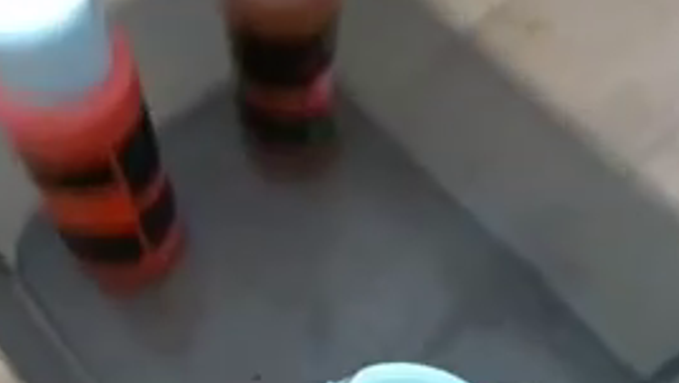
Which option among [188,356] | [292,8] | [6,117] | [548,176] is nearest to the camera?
[6,117]

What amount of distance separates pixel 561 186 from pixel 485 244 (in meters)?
0.033

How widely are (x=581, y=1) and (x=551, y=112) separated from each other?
51 mm

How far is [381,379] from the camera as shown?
91mm

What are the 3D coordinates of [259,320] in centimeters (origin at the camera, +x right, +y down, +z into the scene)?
(-2.4, 3.8, 23.8)

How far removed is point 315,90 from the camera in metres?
0.229

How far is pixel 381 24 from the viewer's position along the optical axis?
297mm

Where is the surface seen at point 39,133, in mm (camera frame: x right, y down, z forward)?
(-66, -12, 178)

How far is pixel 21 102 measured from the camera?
176mm

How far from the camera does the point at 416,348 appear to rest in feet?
0.771

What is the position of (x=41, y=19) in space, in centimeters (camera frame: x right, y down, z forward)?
(-5.8, -3.3, 16.1)

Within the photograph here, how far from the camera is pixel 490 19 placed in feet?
0.980

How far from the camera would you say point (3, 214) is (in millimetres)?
253

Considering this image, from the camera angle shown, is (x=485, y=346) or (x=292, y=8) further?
(x=485, y=346)

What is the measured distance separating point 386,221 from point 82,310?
96 mm

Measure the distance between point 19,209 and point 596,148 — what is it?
0.609ft

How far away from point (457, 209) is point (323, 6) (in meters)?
0.085

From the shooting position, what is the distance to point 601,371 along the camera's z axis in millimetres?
233

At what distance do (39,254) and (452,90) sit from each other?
0.474ft

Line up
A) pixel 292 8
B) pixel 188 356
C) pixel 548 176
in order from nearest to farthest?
1. pixel 292 8
2. pixel 188 356
3. pixel 548 176

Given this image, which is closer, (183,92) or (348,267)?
(348,267)

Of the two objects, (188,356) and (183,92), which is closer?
(188,356)

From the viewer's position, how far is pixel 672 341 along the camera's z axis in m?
0.238
